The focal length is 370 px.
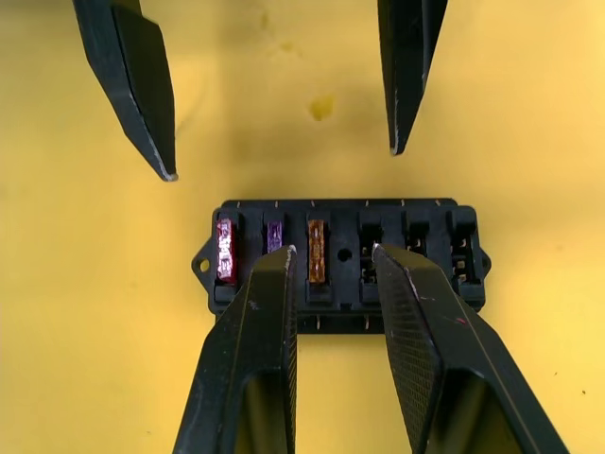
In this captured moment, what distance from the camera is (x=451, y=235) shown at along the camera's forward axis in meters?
0.12

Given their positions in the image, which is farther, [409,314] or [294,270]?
[294,270]

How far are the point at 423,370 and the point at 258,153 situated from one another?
11.4 cm

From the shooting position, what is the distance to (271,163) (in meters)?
0.15

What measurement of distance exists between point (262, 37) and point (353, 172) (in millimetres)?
78

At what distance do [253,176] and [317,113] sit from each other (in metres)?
0.04

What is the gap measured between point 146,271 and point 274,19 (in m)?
0.13

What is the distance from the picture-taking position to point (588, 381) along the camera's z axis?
12.8cm

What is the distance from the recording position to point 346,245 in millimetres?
122

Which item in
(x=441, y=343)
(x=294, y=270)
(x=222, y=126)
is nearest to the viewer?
(x=441, y=343)

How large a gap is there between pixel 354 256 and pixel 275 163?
0.06 m

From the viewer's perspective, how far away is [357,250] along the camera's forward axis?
12.1 cm

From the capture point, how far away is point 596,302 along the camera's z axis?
13.3 centimetres

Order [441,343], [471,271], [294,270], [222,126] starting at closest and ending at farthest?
[441,343] → [294,270] → [471,271] → [222,126]

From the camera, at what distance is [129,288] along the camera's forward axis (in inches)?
5.59

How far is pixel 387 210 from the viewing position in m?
0.12

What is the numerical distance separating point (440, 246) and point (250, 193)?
2.98 inches

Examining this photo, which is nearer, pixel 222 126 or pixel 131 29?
pixel 131 29

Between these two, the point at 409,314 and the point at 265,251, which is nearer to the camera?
the point at 409,314

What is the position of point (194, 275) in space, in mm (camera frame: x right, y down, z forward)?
(-42, 19, 143)

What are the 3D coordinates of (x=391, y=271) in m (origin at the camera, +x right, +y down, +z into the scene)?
(0.022, 0.011, 0.090)

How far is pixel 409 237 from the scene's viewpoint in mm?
121

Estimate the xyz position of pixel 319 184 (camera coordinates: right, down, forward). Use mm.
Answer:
(7, -17, 151)
